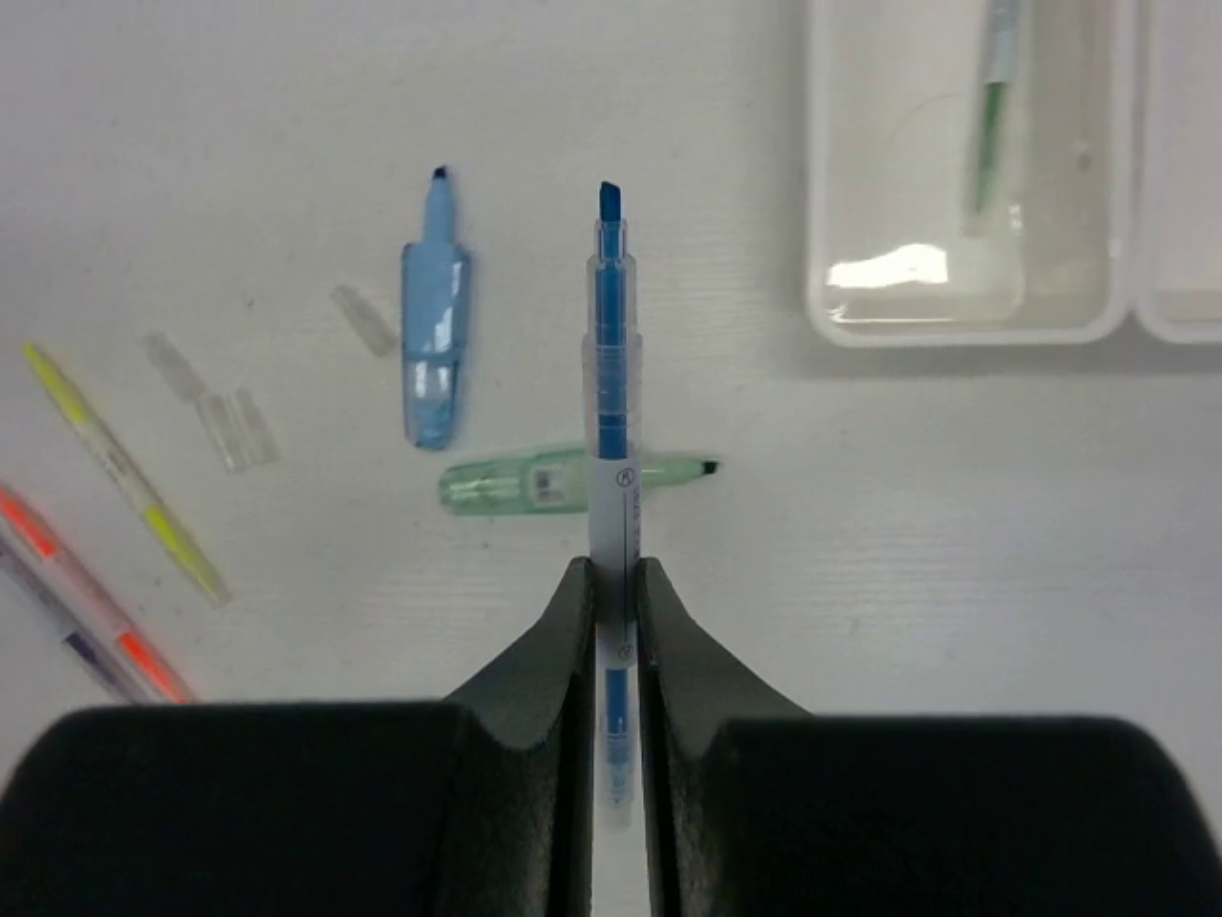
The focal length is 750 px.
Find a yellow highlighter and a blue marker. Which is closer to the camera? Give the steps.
Yellow highlighter: pixel (100, 440), depth: about 33.2 cm
Blue marker: pixel (434, 262), depth: about 29.8 cm
Compare the depths: 29.8 < 33.2
Closer to the camera: blue marker
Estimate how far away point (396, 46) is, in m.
0.303
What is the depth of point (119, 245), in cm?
32.3
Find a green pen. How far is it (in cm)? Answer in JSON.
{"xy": [524, 482], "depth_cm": 30.6}
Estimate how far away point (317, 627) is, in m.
0.331
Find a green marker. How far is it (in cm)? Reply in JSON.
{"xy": [995, 106], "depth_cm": 27.6}
